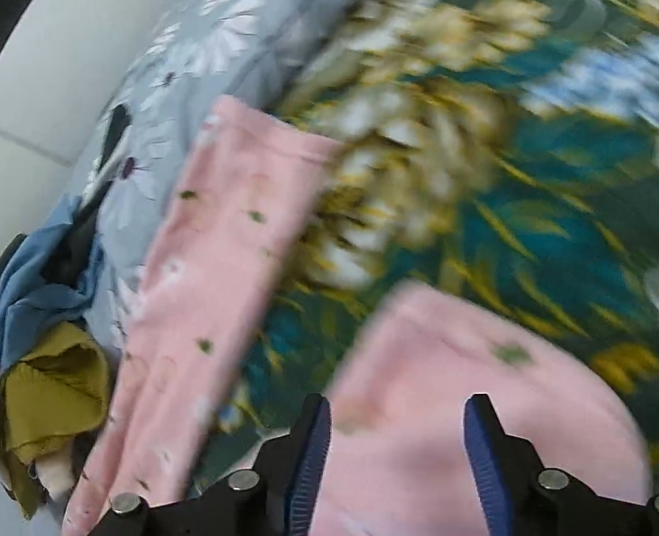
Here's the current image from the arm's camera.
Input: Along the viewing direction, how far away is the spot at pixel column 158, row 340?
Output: 346 mm
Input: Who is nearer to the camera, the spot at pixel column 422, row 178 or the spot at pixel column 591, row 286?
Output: the spot at pixel column 591, row 286
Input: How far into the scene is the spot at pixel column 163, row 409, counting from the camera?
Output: 319 mm
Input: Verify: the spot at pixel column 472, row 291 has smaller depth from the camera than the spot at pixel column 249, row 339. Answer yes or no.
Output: yes
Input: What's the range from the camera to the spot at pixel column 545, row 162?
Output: 187 mm
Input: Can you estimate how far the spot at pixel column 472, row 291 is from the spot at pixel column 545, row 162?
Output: 82 mm
